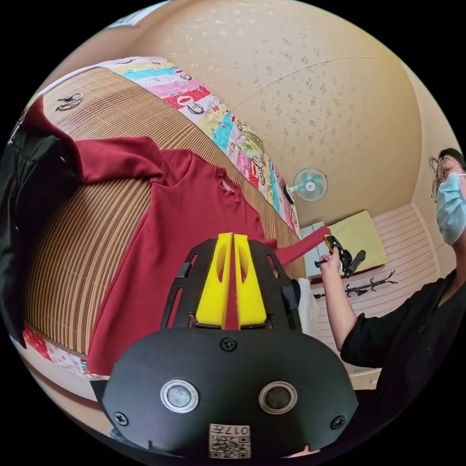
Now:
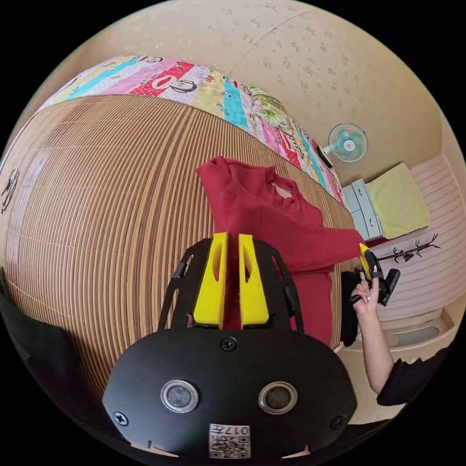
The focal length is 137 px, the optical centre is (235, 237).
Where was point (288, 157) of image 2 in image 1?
[249, 178]
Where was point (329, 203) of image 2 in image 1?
[277, 223]
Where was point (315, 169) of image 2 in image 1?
[273, 196]
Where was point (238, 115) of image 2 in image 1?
[222, 140]
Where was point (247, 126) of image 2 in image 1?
[225, 149]
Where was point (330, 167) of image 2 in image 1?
[291, 203]
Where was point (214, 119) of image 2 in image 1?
[205, 137]
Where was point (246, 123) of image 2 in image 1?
[226, 147]
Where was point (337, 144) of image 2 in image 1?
[300, 185]
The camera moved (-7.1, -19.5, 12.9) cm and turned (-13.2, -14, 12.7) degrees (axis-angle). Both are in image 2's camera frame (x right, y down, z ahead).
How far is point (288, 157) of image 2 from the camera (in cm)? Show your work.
Match in image 1: (249, 178)
Lens distortion: too large to triangulate
Depth by eye ≈ 51.7 cm
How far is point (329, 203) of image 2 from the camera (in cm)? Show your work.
Match in image 1: (277, 223)
Lens distortion: too large to triangulate
Depth by eye ≈ 62.5 cm
